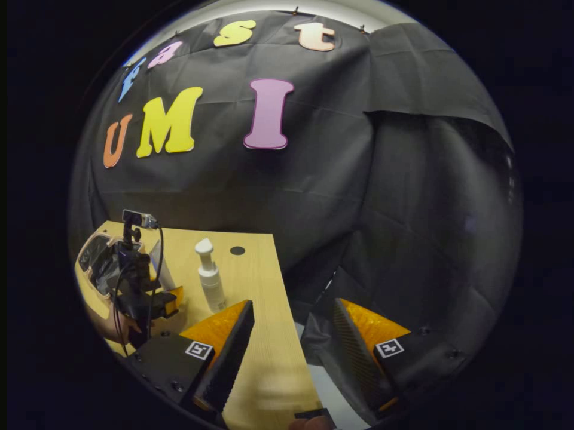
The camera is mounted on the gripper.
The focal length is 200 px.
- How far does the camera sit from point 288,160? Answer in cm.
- 74.7cm
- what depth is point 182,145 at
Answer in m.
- 0.670m
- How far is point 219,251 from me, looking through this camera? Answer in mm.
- 670mm
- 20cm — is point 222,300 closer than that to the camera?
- no
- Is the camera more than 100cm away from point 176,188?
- no
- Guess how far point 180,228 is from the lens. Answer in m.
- 0.793m
